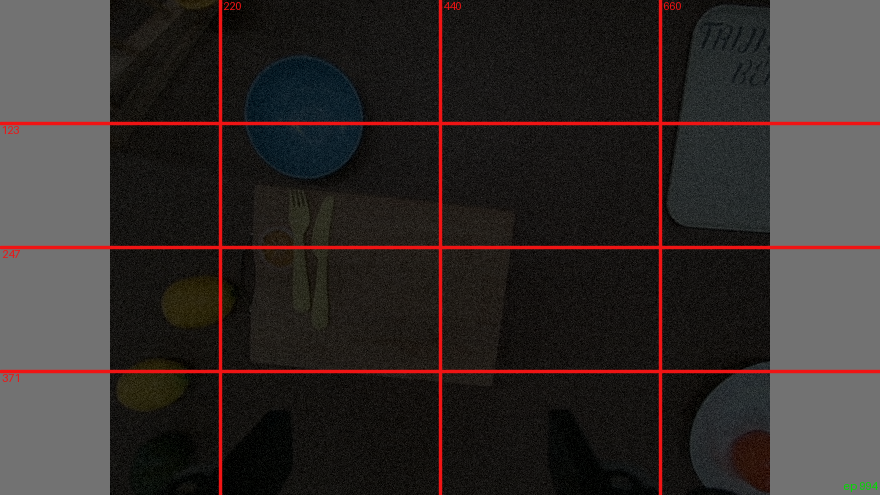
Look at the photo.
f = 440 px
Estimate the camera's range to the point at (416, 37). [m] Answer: 0.538 metres.
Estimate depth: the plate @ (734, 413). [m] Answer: 0.600 metres.
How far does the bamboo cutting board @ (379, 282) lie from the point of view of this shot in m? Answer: 0.571 metres.
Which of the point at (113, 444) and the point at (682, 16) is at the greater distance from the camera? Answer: The point at (113, 444).
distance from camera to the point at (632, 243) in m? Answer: 0.570 metres.
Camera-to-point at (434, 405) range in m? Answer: 0.608 metres.
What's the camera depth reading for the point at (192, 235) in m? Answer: 0.578 metres.
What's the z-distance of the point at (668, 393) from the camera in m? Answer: 0.601 metres.
